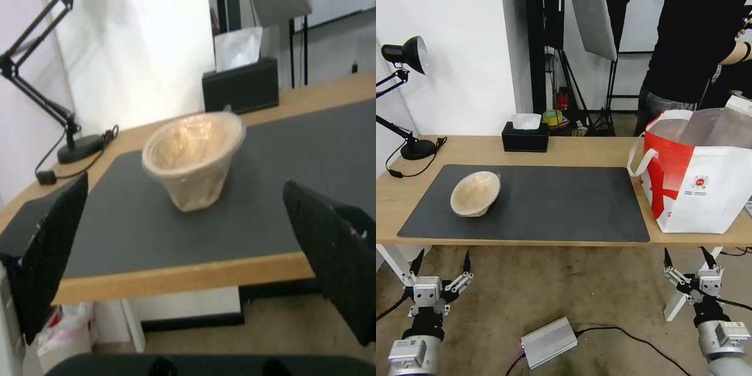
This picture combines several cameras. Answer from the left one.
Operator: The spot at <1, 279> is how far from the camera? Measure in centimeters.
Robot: The depth is 6.7 cm.
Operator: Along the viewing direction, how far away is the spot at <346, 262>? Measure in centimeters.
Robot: It's roughly 9.1 cm from the lens.
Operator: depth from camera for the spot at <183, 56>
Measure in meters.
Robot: 0.836 m, roughly.
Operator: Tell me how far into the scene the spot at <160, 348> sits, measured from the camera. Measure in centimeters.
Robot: I'd say 119.8 cm.
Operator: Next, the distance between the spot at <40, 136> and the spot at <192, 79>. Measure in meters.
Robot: 0.609 m
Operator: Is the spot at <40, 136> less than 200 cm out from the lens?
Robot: yes
